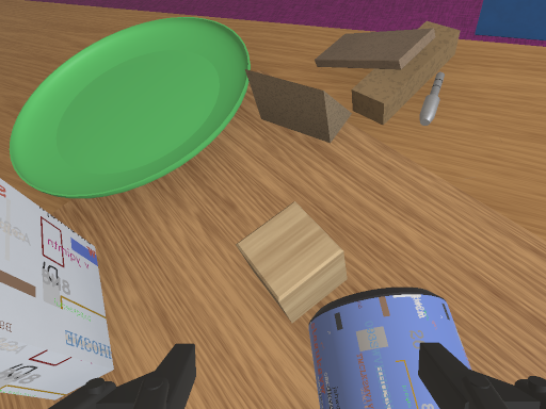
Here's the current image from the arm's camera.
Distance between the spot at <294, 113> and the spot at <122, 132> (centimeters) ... 17.3 centimeters
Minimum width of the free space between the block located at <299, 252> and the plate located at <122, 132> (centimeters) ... 10.6 centimeters
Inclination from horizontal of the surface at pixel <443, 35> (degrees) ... 0°
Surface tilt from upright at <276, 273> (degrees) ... 90°
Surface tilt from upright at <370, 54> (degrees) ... 71°
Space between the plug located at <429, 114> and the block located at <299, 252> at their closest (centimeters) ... 12.5 centimeters
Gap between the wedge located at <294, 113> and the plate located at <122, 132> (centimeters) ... 1.5 centimeters
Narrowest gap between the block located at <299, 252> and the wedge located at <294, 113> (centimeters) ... 8.3 centimeters
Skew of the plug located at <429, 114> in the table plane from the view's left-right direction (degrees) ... 65°
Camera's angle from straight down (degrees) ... 35°
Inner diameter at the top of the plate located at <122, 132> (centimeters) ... 24.2 centimeters
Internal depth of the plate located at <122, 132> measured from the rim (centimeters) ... 1.7 centimeters
